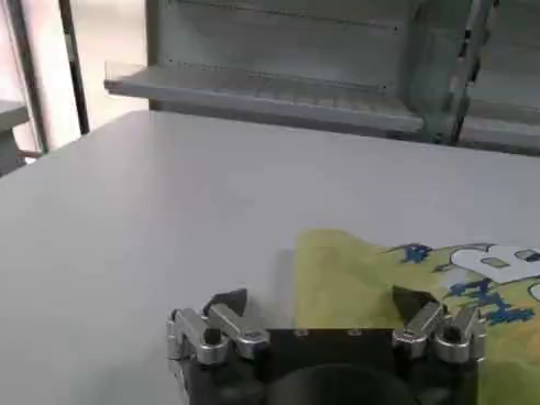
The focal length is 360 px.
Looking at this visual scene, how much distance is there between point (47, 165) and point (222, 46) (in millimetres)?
1072

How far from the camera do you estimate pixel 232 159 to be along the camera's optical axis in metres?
0.434

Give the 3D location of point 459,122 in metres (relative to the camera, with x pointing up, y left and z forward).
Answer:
(0.197, -0.469, 0.863)

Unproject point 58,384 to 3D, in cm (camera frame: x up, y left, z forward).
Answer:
(-8.3, 9.6, 17.2)

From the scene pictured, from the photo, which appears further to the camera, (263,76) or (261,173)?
(263,76)

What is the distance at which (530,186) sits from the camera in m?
0.434

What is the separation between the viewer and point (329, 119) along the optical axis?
101.5cm

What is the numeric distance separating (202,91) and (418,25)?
2.399ft

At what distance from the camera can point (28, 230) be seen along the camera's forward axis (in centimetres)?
27.8

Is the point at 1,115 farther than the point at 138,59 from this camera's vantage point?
No

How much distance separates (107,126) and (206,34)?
941mm

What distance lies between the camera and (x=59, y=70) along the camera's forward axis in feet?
5.638

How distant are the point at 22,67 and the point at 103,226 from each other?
1823 millimetres

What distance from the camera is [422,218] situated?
0.340 meters

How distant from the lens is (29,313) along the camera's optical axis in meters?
0.209

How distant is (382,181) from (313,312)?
244 mm

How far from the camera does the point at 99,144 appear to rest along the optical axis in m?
0.441

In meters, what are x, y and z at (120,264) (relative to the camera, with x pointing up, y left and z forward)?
(-0.042, 0.099, 0.251)

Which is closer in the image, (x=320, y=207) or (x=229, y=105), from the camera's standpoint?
(x=320, y=207)

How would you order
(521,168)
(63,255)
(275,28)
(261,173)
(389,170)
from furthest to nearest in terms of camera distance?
(275,28), (521,168), (389,170), (261,173), (63,255)

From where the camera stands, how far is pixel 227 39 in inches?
51.35

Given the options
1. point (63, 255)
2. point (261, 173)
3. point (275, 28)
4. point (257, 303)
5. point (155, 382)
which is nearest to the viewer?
point (155, 382)

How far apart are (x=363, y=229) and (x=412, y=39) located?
1120mm
